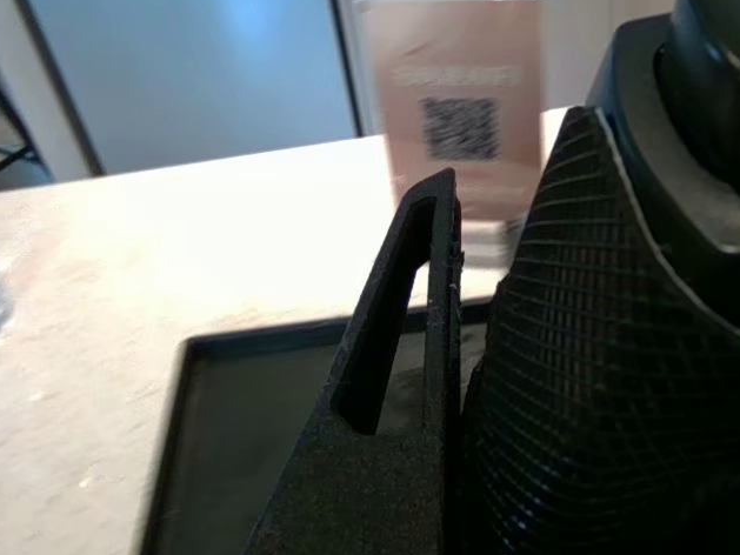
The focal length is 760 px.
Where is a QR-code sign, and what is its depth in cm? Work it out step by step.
Pixel: (461, 136)
Edges: (424, 129), (497, 129)
Size in pixels = 497 - 424 = 73 px
Real size ≈ 4.4 cm
Depth = focal length * real size / size in pixels = 760 * 4.4 / 73 = 45.8 cm
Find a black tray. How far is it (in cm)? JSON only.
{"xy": [253, 374], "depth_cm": 42.1}
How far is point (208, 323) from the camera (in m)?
0.46
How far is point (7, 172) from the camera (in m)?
2.14
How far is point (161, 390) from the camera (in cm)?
42.2
